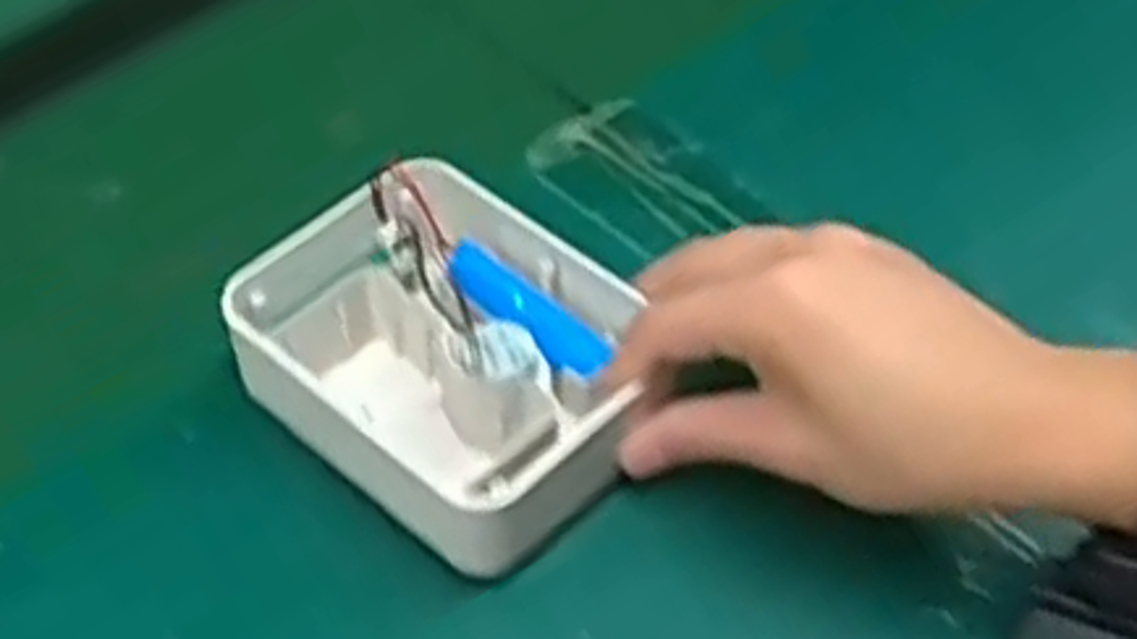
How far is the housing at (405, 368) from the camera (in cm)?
50.9
